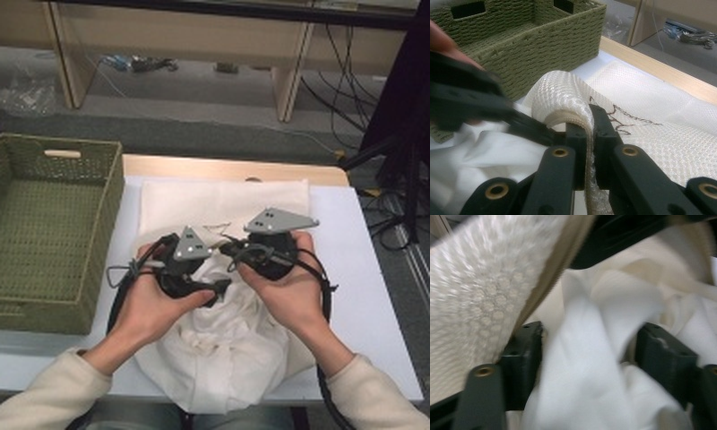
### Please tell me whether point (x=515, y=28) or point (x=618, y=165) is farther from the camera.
My answer is point (x=515, y=28).

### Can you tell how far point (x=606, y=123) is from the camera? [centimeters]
9 centimetres, roughly.

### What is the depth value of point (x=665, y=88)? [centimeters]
40 centimetres, roughly.

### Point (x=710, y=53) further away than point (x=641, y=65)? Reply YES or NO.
YES

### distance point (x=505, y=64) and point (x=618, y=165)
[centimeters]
~28 centimetres

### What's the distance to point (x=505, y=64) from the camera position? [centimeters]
Close to 31 centimetres.

